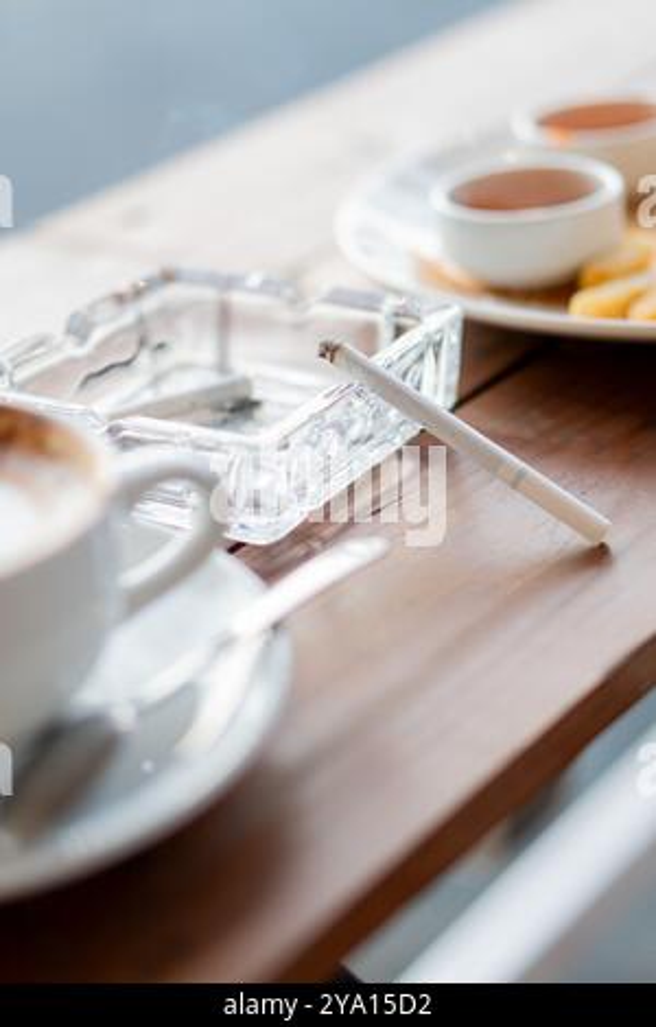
- For this image, is the white ceramic cup at [530, 226] less than 1m away from the camera? (Y/N)
- Y
- What depth does the camera see the brown liquid in cup at [523, 189] at?
- Close to 0.788m.
- What's the distance to the cigarette at [471, 442] from the camera position?
- Maybe 0.653m.
- If I'm looking through this camera, how far away is the coffee cup handle?
- 0.576m.
- depth from camera for point [173, 733]
- It's 0.553m away.
